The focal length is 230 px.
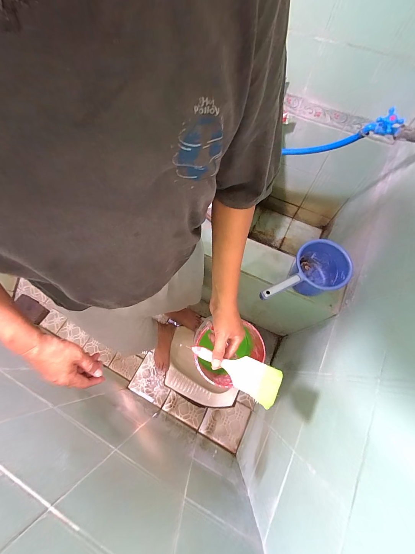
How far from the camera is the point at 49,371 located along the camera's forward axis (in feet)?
1.382

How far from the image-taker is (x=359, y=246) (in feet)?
2.562

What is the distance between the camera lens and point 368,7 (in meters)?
0.715

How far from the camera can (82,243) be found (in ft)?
0.844

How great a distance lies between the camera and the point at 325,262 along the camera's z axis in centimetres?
68.2

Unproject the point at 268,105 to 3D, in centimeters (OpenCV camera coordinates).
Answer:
(6.8, -18.9, 25.8)

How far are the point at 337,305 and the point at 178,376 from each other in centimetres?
85.5

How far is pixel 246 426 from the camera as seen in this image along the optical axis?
115.0 cm

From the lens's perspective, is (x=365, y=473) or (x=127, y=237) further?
(x=365, y=473)

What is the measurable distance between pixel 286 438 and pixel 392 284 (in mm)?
508

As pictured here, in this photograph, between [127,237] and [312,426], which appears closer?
[127,237]

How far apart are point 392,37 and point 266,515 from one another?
1413mm

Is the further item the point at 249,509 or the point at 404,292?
the point at 249,509

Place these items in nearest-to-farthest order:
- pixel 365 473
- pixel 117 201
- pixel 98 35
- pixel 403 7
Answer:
pixel 98 35 < pixel 117 201 < pixel 365 473 < pixel 403 7

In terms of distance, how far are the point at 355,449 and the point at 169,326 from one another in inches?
39.60

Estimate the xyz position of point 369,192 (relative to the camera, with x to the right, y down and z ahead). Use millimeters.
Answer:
(648, -336, 934)

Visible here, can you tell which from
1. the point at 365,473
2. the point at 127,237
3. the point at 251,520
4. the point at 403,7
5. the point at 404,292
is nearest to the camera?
the point at 127,237

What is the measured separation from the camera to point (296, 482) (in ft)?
1.723

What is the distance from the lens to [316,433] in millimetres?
537

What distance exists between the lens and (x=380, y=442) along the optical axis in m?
0.356

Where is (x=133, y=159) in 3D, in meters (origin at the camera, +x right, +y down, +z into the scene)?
(-0.062, -0.099, 0.198)

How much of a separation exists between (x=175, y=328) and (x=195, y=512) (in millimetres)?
812

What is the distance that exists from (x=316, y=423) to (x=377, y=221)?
24.72 inches
